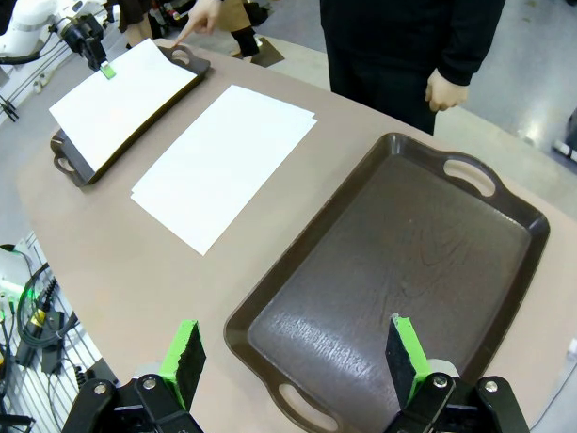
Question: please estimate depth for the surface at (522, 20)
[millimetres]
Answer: Estimated at 1715 millimetres.

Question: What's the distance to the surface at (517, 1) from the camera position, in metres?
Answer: Around 1.81 metres.

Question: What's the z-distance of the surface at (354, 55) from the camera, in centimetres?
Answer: Around 68 centimetres.

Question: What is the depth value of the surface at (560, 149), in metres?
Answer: Approximately 1.26 metres.

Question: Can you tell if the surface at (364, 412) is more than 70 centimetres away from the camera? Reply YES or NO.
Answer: NO.

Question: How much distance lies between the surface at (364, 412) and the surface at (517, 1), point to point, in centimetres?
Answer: Roughly 290 centimetres.

